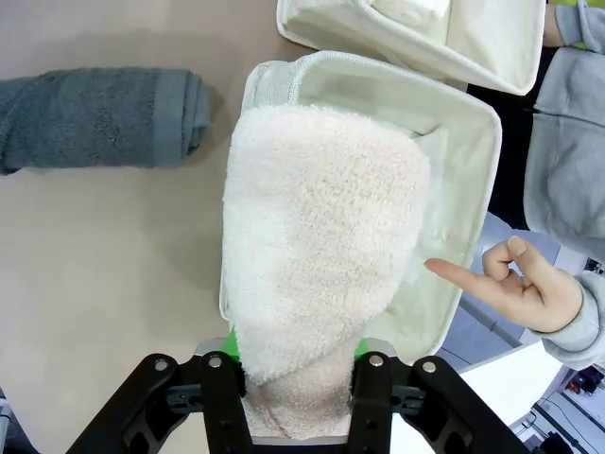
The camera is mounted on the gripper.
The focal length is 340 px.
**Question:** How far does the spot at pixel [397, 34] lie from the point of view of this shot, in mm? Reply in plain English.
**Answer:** The camera is separated from the spot at pixel [397, 34] by 196 mm.

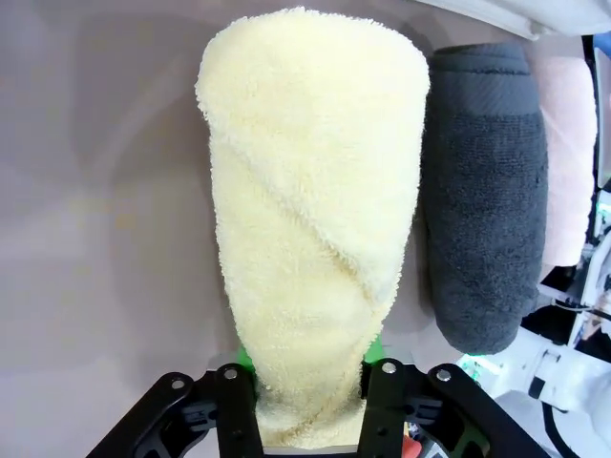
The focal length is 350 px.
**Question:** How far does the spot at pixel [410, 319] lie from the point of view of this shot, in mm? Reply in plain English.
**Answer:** The camera is separated from the spot at pixel [410, 319] by 245 mm.

